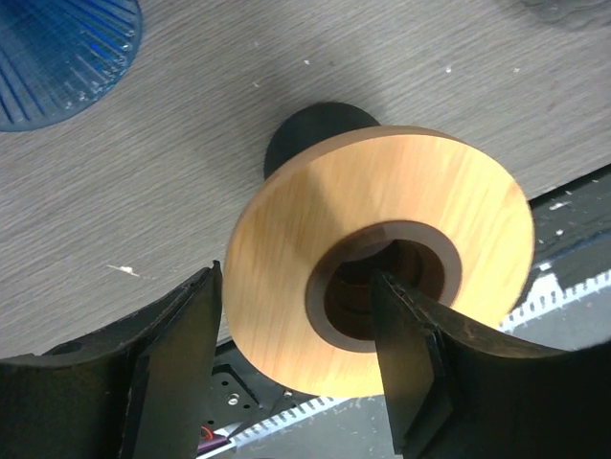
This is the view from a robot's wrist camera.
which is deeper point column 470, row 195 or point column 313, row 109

point column 313, row 109

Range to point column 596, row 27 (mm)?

221

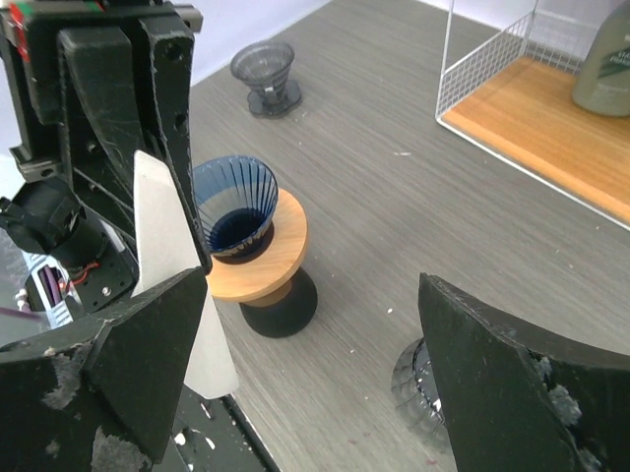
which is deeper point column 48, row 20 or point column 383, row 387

point column 383, row 387

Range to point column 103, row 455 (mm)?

83

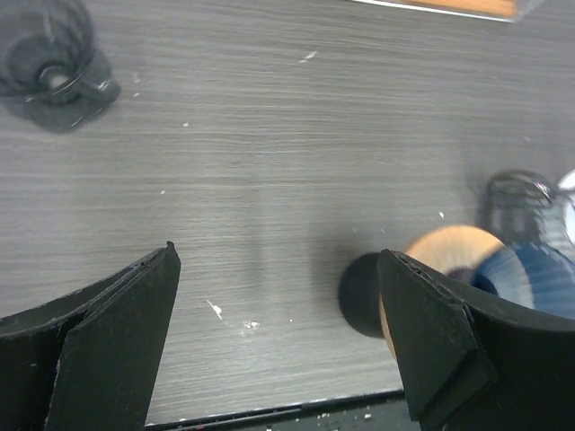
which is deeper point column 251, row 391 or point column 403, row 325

point column 251, row 391

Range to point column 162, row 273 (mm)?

128

